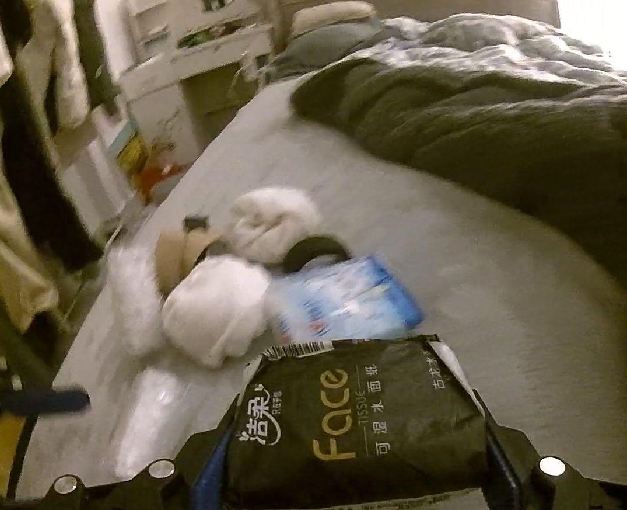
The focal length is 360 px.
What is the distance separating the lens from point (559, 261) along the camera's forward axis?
20.0cm

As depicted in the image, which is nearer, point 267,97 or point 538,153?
point 538,153

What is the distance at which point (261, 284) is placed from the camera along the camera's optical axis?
0.669 ft

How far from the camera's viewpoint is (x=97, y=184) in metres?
1.341

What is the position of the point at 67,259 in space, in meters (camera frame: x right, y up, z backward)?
(-0.587, 0.012, -0.707)

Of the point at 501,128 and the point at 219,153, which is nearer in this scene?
the point at 501,128

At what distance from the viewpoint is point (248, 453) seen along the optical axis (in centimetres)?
8.1

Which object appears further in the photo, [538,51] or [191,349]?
[538,51]

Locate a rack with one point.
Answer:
(7, 101)

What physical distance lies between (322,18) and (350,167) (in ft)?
4.043

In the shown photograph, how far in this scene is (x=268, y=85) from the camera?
1.175 m

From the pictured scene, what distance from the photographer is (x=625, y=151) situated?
15.5 centimetres

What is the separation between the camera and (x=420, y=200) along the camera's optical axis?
299 millimetres

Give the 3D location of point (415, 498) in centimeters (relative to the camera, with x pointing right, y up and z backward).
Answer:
(2.5, -6.1, -7.3)

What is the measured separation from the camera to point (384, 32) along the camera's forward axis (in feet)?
3.734

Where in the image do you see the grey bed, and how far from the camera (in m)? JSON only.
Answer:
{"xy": [503, 329], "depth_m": 0.175}

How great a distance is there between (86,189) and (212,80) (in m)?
0.818

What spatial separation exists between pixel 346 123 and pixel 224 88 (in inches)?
59.67

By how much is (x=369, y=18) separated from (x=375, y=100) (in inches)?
44.49
